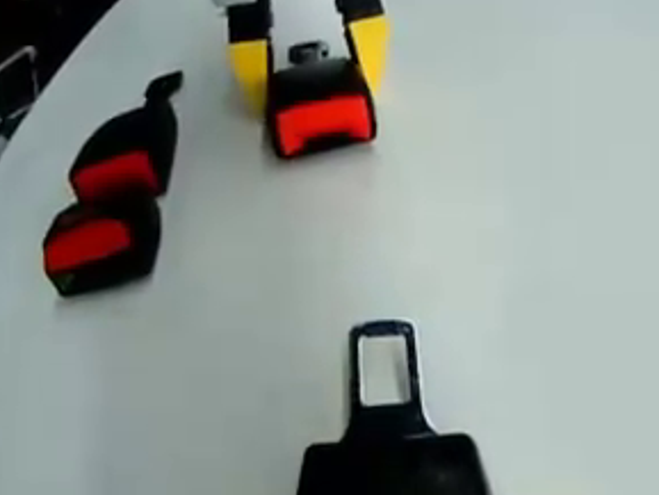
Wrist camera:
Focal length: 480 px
the surface at (140,35) distance to camera (inches): 18.3
depth at the surface at (281,320) (inches): 6.8
the surface at (46,62)-the surface at (238,23) closer to camera: surface at (238,23)
real distance the surface at (281,320) to the surface at (46,62) (inches): 71.5
measured depth of the surface at (37,176) (inches): 11.5
distance the surface at (635,224) to the surface at (37,176) (inches): 14.1
the surface at (121,65) z-depth (inches): 16.0
depth of the surface at (635,224) (inches): 7.0
